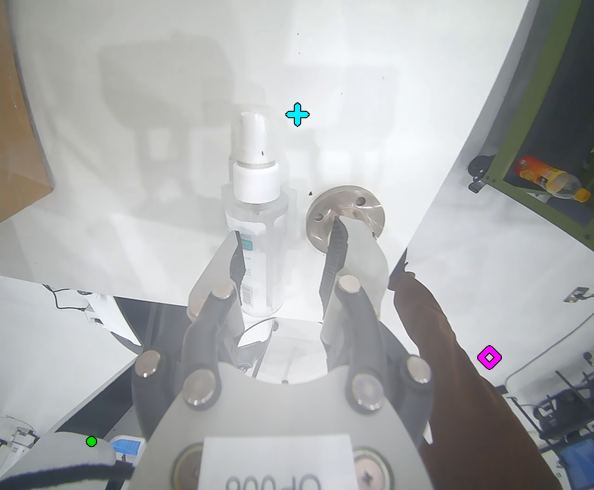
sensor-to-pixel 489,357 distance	138cm
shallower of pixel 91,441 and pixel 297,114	pixel 297,114
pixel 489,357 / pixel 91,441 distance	203cm
